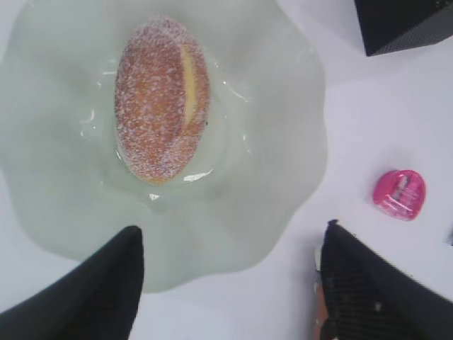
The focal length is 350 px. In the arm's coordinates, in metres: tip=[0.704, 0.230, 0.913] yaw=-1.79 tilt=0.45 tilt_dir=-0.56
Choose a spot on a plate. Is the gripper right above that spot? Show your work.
Plate: at (216, 219)
Going straight down, the gripper lands at: (199, 210)
Gap right in the picture ≈ 0.014 m
Gap up in the picture ≈ -0.007 m
Picture right, in the arm's axes = (cos(yaw), sin(yaw)) = (cos(-1.79), sin(-1.79)) = (-0.217, -0.976)
Picture up, in the arm's axes = (-sin(yaw), cos(yaw)) = (0.976, -0.217)
Move = gap right × picture right + gap up × picture up = 0.014 × (-0.217, -0.976) + (-0.007) × (0.976, -0.217) = (-0.010, -0.012) m
Goal = tip + move = (0.704, 0.230) + (-0.010, -0.012) = (0.694, 0.218) m
Length of the move = √((-0.010)² + (-0.012)²) = 0.016 m
Lined up (within 0.02 m)? 0.016 < 0.02, so yes
